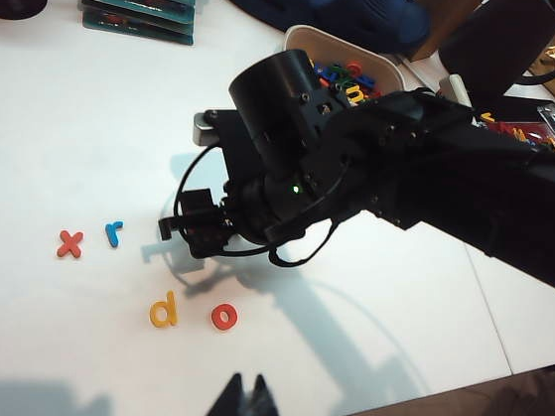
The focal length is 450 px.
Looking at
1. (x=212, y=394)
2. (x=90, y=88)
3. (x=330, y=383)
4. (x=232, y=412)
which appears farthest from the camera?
(x=90, y=88)

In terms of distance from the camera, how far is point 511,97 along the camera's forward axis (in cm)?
82.5

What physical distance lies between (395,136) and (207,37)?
0.46 metres

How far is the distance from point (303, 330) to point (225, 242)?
0.490 feet

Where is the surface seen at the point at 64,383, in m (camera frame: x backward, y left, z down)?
(-0.374, 0.174, 0.143)

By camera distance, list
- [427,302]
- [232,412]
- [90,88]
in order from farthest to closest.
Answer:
[427,302], [90,88], [232,412]

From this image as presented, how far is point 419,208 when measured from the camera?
8.68 inches

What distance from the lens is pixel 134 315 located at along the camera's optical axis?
41.7 centimetres

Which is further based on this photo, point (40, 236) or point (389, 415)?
point (389, 415)

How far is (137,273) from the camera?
435mm

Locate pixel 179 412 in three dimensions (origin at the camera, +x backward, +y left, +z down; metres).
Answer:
(-0.395, 0.085, 0.178)

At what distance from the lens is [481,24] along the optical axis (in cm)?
73.9

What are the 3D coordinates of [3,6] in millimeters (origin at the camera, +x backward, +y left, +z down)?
(-499, 297, -218)

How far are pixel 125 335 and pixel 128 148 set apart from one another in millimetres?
197

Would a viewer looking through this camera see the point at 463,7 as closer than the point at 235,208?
No

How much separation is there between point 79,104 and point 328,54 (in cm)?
34.2

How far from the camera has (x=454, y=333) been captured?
1.776 feet

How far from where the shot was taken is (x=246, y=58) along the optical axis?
618mm

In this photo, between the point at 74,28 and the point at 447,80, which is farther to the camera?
the point at 447,80

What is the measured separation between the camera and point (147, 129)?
1.672 ft

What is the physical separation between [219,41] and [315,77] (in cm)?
36.0

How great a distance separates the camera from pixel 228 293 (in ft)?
1.51

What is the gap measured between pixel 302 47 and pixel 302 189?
16.16 inches
